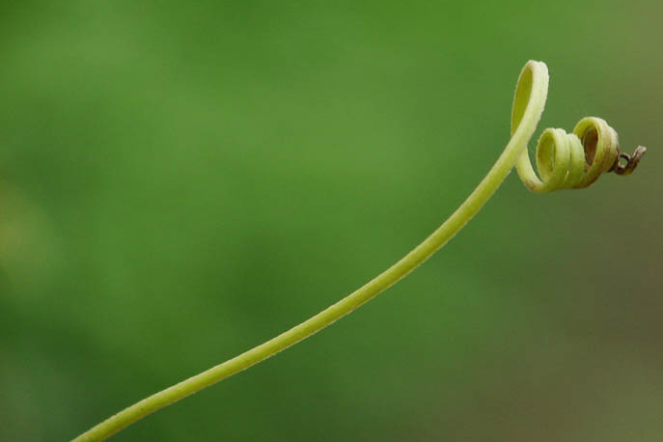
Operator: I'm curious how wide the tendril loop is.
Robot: 9 mm
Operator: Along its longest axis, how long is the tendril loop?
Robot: 14 mm
